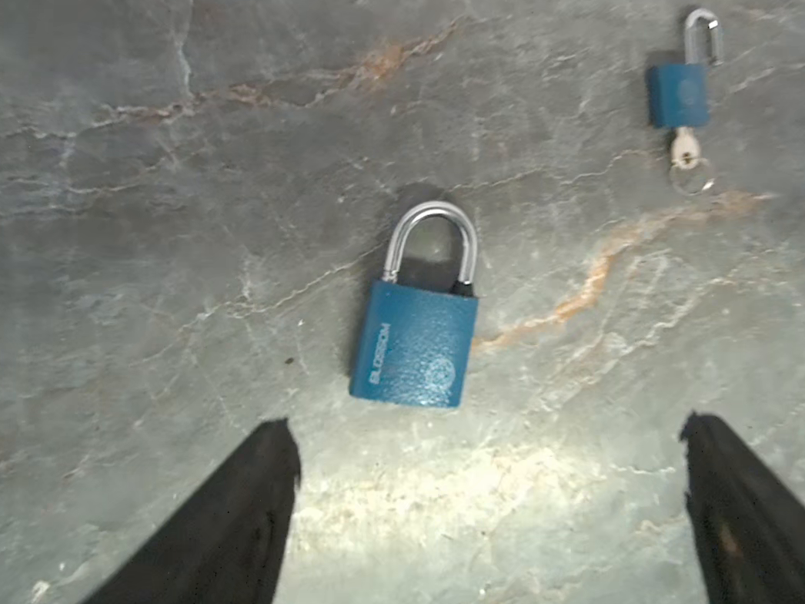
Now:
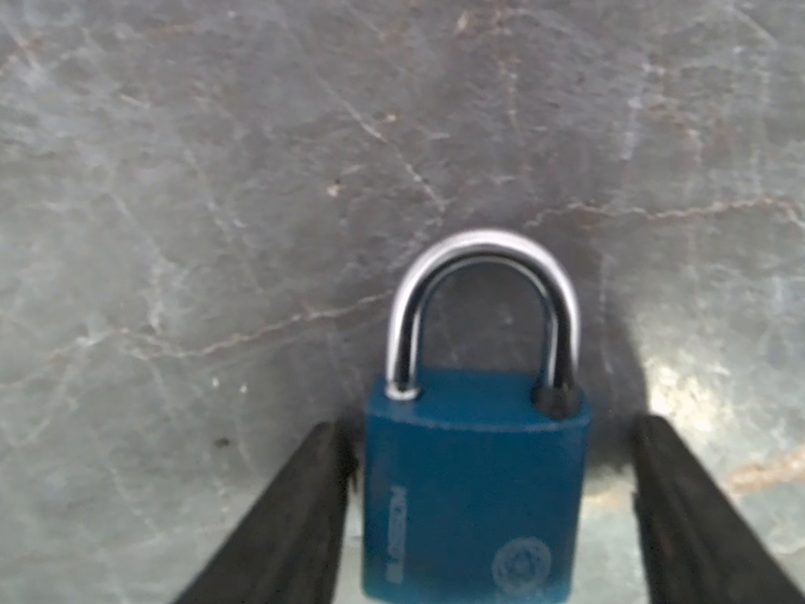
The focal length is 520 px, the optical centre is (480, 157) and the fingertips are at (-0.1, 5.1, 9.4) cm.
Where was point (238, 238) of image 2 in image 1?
[292, 234]
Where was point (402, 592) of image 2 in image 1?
[377, 389]
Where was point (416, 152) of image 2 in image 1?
[380, 173]
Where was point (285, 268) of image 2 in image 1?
[319, 246]
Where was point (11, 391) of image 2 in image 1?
[153, 361]
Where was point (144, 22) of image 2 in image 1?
[237, 131]
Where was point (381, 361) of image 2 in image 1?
[381, 265]
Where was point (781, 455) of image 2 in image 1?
[576, 293]
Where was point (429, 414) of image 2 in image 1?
[404, 285]
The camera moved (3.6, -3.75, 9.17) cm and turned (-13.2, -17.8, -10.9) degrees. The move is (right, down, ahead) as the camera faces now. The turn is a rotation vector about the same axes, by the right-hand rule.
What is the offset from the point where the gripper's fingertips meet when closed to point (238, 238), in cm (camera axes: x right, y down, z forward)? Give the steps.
In image 1: (292, 234)
Lens distortion: small
Without the rotation = (292, 234) rotated by (13.2, 17.8, 10.9) degrees = (462, 93)
Disparity in x = 462 - 238 = 224 px
Pixels from centre = 462 - 480 = -18 px
Depth = (focal length * move right - pixels from centre * move ahead) / disparity = (520 * 3.6 - (-18) * 9.17) / 224 = (1872 - (-165.06)) / 224 = 2037.06 / 224 = 9.1 cm
Right of the camera = (x - centre x) * depth / focal length = (238 - 480) * 9.1 / 520 = -4.2 cm
Down from the camera = (y - centre y) * depth / focal length = (238 - 157) * 9.1 / 520 = 1.4 cm
From the fingertips = (right, down, depth) - fingertips = (-4.2, 1.4, 9.1) - (-0.1, 5.1, 9.4) = (-4.1, -3.7, -0.3) cm
Between the fingers? no
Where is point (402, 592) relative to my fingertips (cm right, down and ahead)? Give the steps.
In image 1: (377, 389)
Lens distortion: small
Without the rotation = (377, 389) rotated by (13.2, 17.8, 10.9) degrees = (514, 247)
Disparity in y = 247 - 592 = -345 px
Pixels from centre = 247 - 157 = 90 px
Depth = (focal length * move down - pixels from centre * move ahead) / disparity = (520 * (-3.75) - 90 * 9.17) / (-345) = (-1950 - 825.3) / (-345) = -2775.3 / (-345) = 8.0 cm
Right of the camera ≈ -1.2 cm
Down from the camera ≈ 6.3 cm
From the fingertips = (right, down, depth) - fingertips = (-1.2, 6.3, 8.0) - (-0.1, 5.1, 9.4) = (-1.1, 1.2, -1.4) cm
Between the fingers? yes
